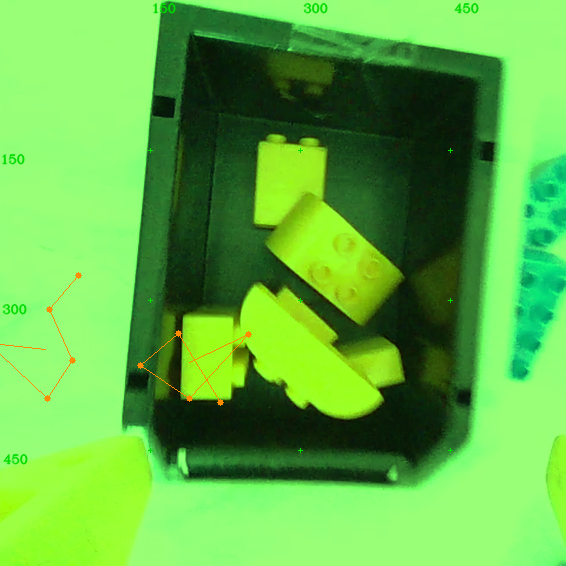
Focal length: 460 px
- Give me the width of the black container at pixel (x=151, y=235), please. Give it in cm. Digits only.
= 11.9
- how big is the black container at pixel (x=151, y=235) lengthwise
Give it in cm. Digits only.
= 17.9
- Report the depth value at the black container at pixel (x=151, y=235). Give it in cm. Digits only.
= 14.9
